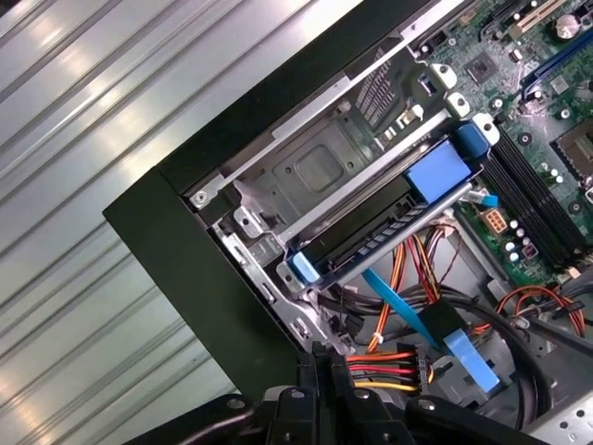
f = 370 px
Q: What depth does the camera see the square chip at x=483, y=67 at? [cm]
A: Roughly 31.7 cm.
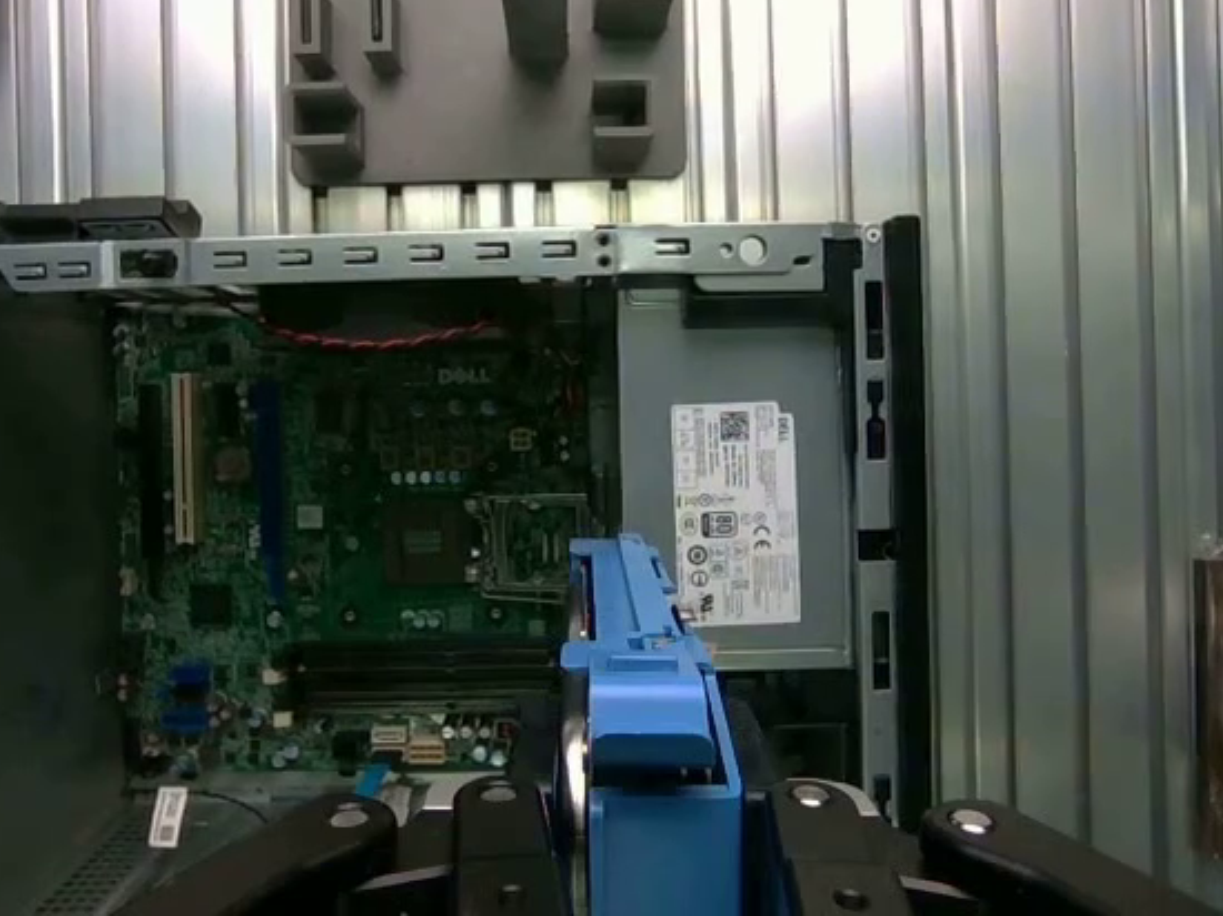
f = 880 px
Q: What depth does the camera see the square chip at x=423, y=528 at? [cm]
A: Roughly 44.8 cm.
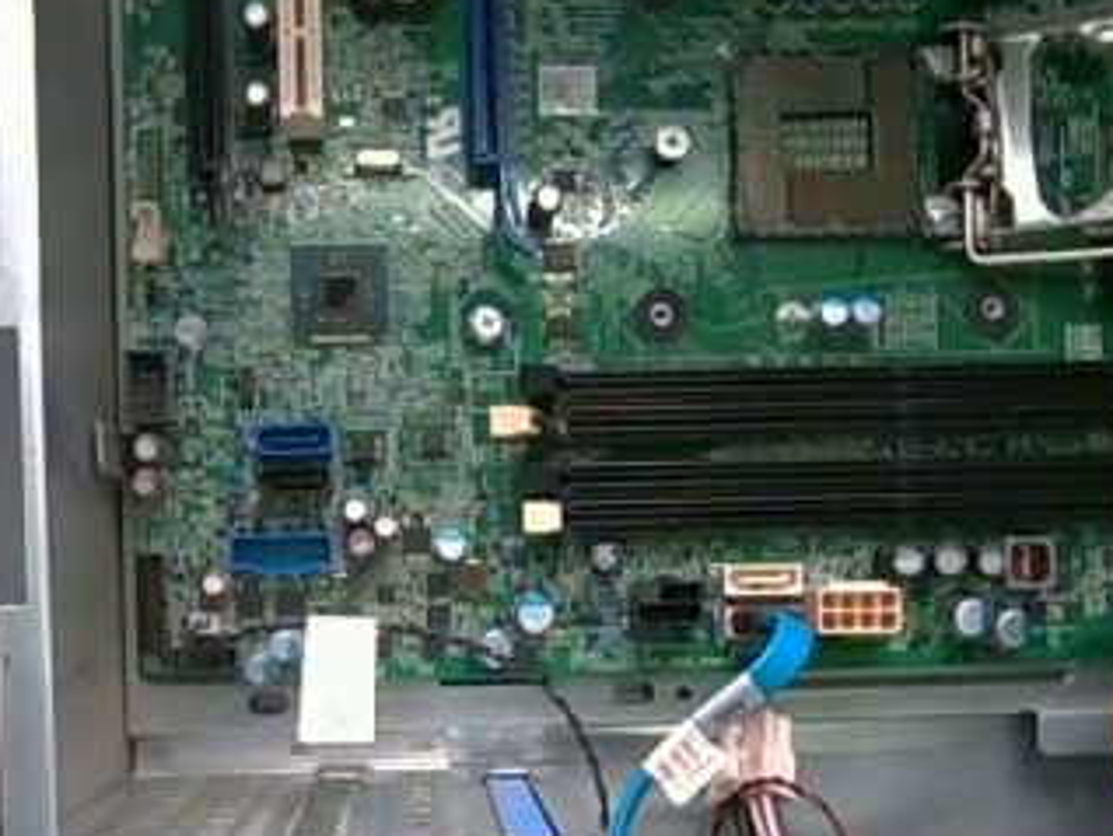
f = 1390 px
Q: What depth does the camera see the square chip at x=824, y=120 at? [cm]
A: Roughly 31.3 cm.
